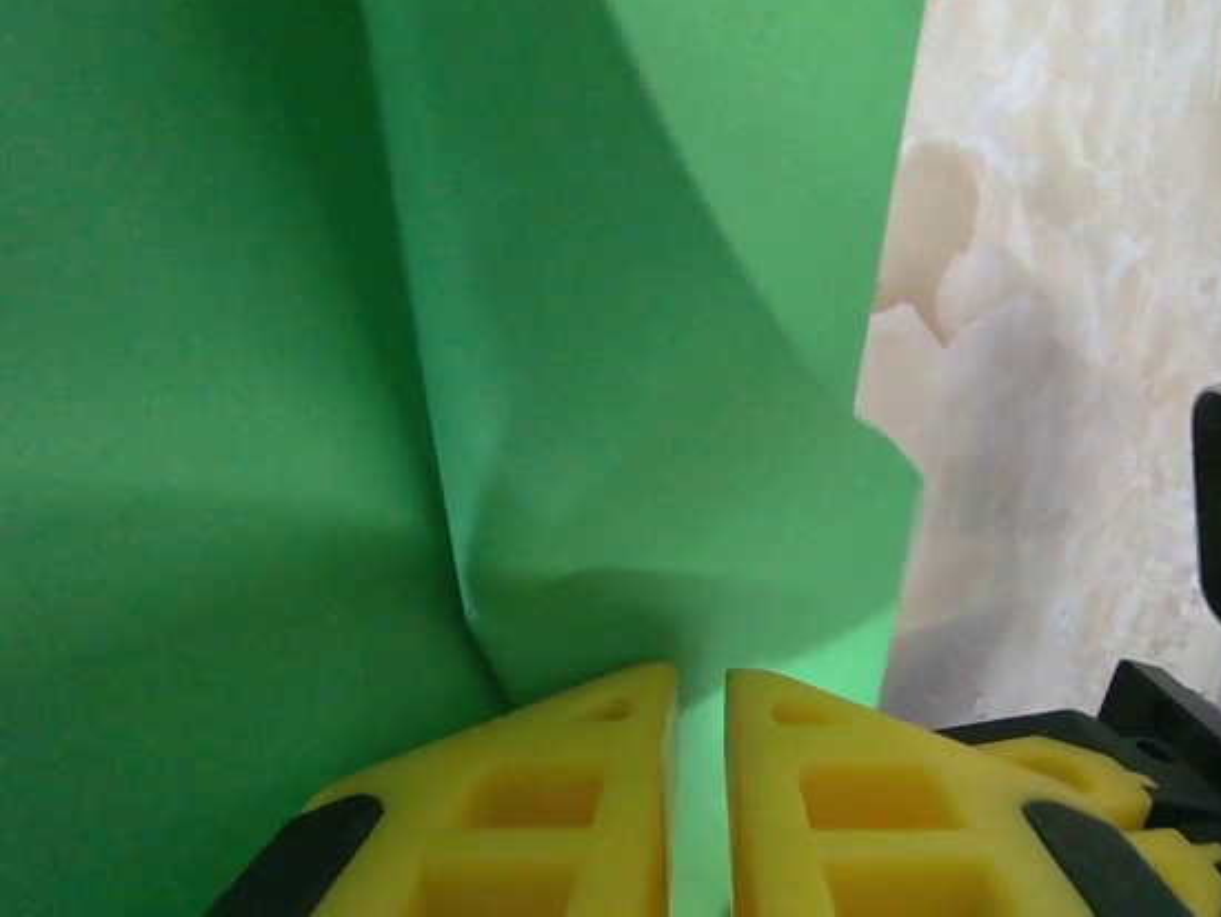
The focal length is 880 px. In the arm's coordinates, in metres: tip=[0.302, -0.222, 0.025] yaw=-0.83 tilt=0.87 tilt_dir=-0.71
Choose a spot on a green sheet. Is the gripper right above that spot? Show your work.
Green sheet: at (629, 107)
Spot straight below the gripper: (690, 702)
Offset right in the picture ≈ -0.003 m
Offset up in the picture ≈ 0.061 m
Picture right, in the arm's axes = (cos(yaw), sin(yaw)) = (cos(-0.83), sin(-0.83)) = (0.675, -0.738)
Picture up, in the arm's axes = (-sin(yaw), cos(yaw)) = (0.738, 0.675)
Move = offset right × picture right + offset up × picture up = -0.003 × (0.675, -0.738) + 0.061 × (0.738, 0.675) = (0.043, 0.043) m
Target = tip + move = (0.302, -0.222) + (0.043, 0.043) = (0.345, -0.179) m
Length of the move = √(0.043² + 0.043²) = 0.061 m
Lined up (within 0.02 m)? 0.061 ≥ 0.02, so no
